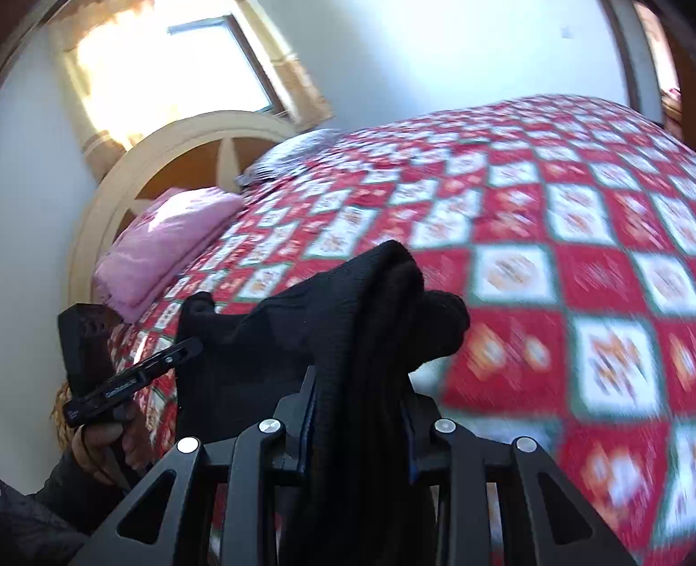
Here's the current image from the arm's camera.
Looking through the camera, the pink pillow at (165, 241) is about 27.4 in away.
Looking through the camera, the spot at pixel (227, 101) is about 54.4 in away.
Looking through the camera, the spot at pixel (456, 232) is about 13.0 in away.
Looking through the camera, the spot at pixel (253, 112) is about 53.1 in away.
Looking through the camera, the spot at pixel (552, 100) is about 29.5 in away.
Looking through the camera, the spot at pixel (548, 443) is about 4.6 in away.
